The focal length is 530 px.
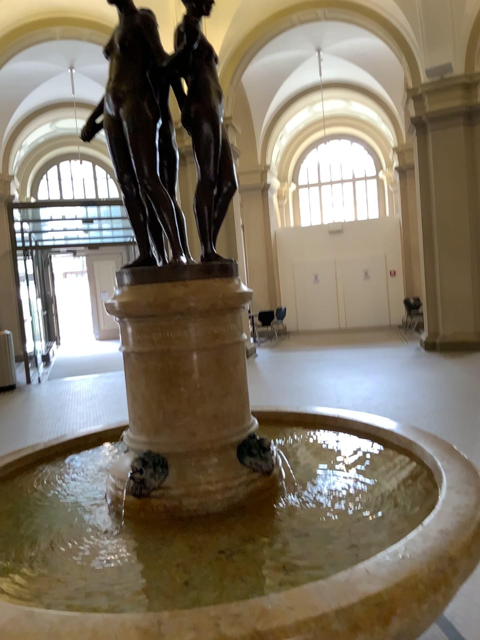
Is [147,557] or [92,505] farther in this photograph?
[92,505]

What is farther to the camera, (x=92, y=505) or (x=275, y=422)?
(x=275, y=422)

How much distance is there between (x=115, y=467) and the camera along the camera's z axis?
6.21 feet

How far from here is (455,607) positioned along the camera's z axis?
2.20 m

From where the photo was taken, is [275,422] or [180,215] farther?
[275,422]

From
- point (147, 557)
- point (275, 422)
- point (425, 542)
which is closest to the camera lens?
point (425, 542)

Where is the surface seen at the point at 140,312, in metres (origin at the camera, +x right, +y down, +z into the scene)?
(-0.33, -0.02, 1.72)

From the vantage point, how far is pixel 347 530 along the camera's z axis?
5.54 feet

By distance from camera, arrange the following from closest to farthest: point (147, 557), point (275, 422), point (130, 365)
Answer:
point (147, 557)
point (130, 365)
point (275, 422)

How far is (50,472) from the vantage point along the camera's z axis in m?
2.27

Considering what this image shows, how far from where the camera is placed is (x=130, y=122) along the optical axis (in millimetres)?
1726

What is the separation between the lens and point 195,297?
1.71 m

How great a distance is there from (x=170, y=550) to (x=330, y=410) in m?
1.23

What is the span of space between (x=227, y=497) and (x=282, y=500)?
0.29m

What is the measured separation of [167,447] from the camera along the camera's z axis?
1765mm

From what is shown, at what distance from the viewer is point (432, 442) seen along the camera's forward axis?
6.57 ft

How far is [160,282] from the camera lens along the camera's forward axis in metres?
1.69

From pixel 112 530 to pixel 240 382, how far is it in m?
0.63

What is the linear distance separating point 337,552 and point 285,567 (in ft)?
0.53

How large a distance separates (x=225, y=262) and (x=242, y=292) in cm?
12

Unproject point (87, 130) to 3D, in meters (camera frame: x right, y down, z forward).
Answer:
(-0.57, -0.70, 1.98)

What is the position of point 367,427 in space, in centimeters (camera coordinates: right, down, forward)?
(57, 50, 241)

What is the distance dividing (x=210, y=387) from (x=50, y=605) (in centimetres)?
77
